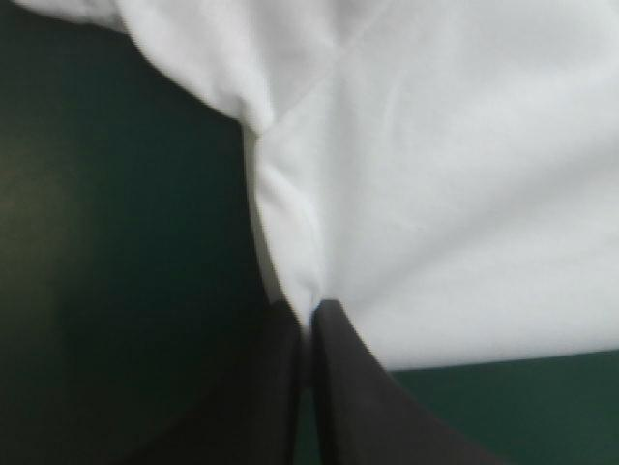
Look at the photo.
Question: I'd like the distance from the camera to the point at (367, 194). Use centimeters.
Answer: 12.2

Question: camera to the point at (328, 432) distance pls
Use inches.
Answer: 3.3

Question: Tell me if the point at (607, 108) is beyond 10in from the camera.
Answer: No.

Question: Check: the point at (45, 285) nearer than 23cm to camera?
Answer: Yes.

